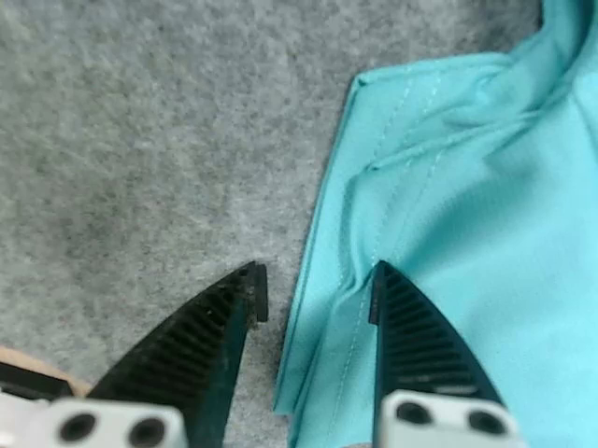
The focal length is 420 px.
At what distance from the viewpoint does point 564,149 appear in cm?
10.3

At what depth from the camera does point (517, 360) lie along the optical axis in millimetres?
129

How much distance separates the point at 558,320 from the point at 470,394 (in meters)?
0.058

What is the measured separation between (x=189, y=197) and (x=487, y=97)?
7.9cm

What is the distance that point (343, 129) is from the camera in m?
0.105

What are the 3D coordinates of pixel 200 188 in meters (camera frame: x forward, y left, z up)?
(0.113, 0.025, 0.008)

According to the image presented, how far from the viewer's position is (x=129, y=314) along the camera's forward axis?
131 mm

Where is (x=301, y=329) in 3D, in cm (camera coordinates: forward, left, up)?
(13.2, -0.2, -3.4)

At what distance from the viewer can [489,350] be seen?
127mm

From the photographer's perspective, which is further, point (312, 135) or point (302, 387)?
point (302, 387)

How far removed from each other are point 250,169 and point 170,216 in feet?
0.087

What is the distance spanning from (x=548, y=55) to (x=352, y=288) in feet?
0.248

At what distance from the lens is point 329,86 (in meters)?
0.100

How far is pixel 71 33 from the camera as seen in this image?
0.097 metres

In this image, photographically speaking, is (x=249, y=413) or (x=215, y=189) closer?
(x=215, y=189)

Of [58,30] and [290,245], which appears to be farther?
[290,245]

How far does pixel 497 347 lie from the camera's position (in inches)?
4.99

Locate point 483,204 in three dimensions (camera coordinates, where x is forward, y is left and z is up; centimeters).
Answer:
(10.9, -4.9, 0.4)

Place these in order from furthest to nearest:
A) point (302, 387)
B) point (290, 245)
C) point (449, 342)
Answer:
point (302, 387) > point (290, 245) > point (449, 342)

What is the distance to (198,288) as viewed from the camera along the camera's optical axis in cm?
12.7

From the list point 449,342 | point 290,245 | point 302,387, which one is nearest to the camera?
point 449,342

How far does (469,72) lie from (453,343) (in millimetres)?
62
